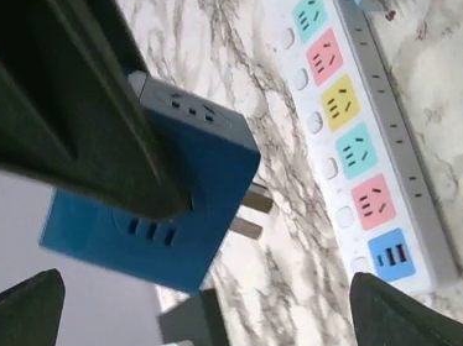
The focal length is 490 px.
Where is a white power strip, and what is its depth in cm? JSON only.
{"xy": [379, 204], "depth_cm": 35.6}
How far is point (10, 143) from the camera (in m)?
0.137
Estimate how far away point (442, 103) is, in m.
0.338
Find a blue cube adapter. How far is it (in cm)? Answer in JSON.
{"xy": [212, 148], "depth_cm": 15.2}
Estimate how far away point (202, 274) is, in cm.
17.2
